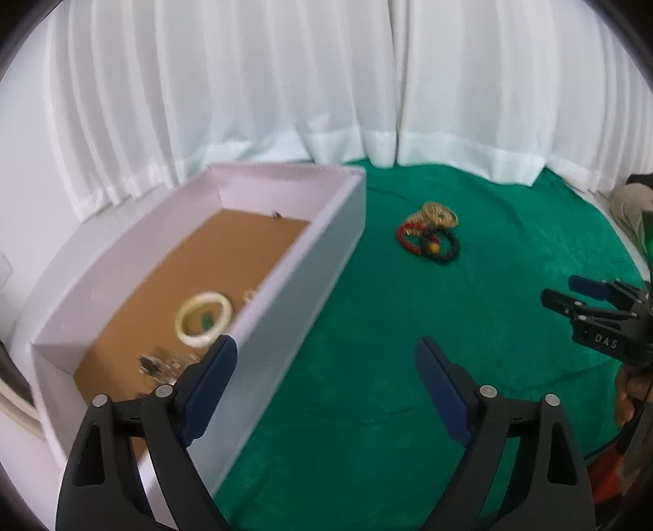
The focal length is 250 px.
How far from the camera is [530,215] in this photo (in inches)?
14.39

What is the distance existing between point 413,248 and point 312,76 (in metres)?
0.43

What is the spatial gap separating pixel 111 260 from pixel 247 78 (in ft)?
1.61

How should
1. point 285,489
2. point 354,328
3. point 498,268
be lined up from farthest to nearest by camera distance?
point 498,268 > point 354,328 > point 285,489

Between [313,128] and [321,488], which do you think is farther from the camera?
[313,128]

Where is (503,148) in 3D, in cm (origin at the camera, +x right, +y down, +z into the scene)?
(42.2, -29.2, 43.3)

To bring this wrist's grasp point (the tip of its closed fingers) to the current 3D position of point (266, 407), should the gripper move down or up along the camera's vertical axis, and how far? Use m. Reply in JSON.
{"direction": "down", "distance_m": 0.085}

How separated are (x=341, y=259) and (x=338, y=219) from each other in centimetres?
6.9

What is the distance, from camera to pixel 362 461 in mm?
159

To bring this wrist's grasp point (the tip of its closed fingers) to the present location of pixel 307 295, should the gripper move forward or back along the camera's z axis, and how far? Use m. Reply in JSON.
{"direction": "forward", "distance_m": 0.104}

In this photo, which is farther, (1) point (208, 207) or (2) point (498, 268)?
(1) point (208, 207)

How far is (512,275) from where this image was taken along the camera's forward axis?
28.0 centimetres

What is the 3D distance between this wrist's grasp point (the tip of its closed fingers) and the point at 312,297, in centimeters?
12.1

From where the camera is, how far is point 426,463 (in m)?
0.15

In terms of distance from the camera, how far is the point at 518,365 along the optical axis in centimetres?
19.4

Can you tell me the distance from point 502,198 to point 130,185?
101.0 centimetres

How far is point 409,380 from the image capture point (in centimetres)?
20.7

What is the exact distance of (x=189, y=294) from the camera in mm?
305

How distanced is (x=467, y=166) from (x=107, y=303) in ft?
2.56

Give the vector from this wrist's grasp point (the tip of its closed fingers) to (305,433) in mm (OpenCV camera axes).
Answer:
(-15, 99, 51)

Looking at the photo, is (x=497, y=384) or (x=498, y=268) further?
(x=498, y=268)

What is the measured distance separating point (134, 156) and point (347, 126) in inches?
25.58

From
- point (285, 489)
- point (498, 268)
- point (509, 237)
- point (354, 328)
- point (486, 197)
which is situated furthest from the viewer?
point (486, 197)

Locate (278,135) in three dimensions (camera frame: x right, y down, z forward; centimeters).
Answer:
(-11.6, -34.4, 56.7)

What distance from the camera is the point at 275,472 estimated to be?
0.510ft

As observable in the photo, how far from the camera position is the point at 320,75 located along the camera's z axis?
1.402 ft

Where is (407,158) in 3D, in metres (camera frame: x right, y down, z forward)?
(0.196, -0.269, 0.536)
